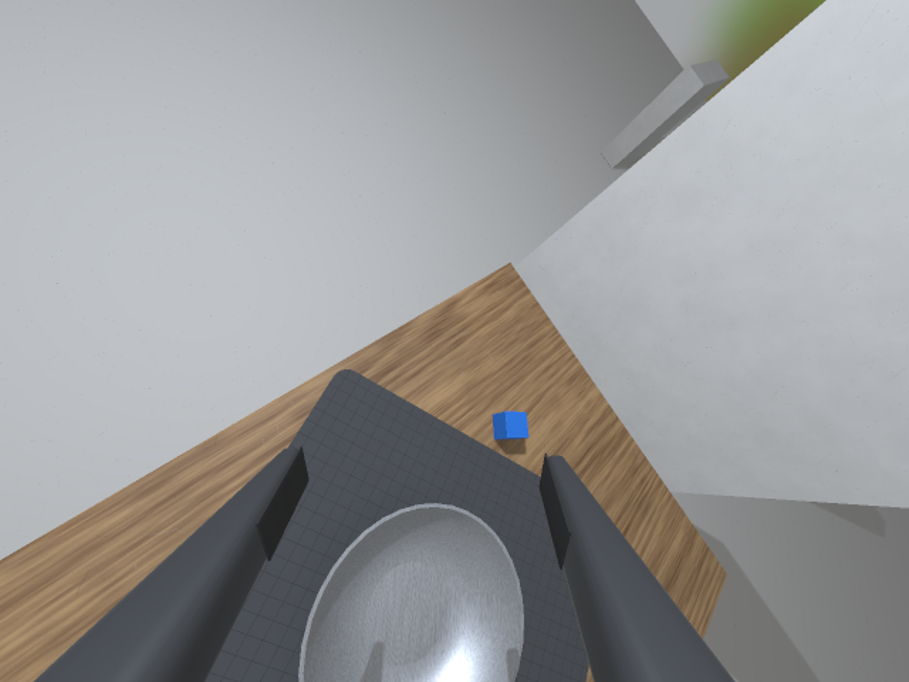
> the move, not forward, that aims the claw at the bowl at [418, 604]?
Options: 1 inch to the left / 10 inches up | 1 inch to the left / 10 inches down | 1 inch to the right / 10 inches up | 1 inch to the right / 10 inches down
1 inch to the left / 10 inches down
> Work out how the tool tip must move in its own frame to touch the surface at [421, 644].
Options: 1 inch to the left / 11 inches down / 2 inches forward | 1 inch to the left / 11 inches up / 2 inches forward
1 inch to the left / 11 inches down / 2 inches forward
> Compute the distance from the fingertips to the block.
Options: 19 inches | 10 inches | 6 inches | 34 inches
10 inches
